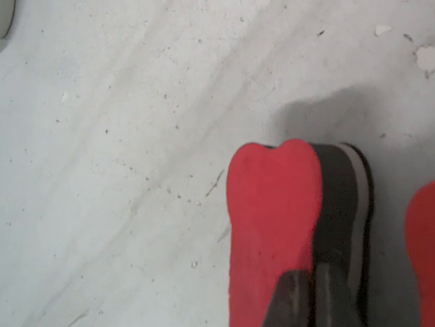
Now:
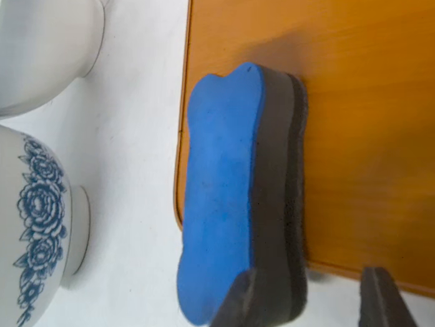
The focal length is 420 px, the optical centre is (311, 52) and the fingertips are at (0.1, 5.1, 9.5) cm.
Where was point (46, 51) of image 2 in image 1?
out of view
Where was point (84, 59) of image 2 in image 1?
out of view
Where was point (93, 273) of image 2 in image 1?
[17, 31]
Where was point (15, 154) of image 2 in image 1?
out of view
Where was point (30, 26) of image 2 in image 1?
out of view
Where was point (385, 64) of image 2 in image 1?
out of view
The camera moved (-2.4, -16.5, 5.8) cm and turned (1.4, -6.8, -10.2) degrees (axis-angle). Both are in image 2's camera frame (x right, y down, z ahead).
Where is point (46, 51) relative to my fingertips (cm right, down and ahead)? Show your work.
Same point in image 1: out of view, so can't triangulate
Depth ≈ 24.5 cm
Right of the camera = (x − centre x) × depth ÷ focal length = (46 − 311) × 24.5 ÷ 420 = -15.5 cm
Down from the camera = (y − centre y) × depth ÷ focal length = (51 − 52) × 24.5 ÷ 420 = -0.1 cm
From the fingertips = (right, down, depth) − fingertips = (-15.5, -0.1, 24.5) − (0.1, 5.1, 9.5) = (-15.6, -5.2, 15.0) cm
Would closing now pinch that exact spot? no
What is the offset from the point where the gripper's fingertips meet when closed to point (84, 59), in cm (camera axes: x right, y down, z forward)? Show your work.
Same point in image 1: out of view, so can't triangulate
Depth ≈ 27.5 cm
Right of the camera = (x − centre x) × depth ÷ focal length = (84 − 311) × 27.5 ÷ 420 = -14.9 cm
Down from the camera = (y − centre y) × depth ÷ focal length = (59 − 52) × 27.5 ÷ 420 = 0.5 cm
From the fingertips = (right, down, depth) − fingertips = (-14.9, 0.5, 27.5) − (0.1, 5.1, 9.5) = (-15.0, -4.6, 18.0) cm
Would closing now pinch that exact spot? no
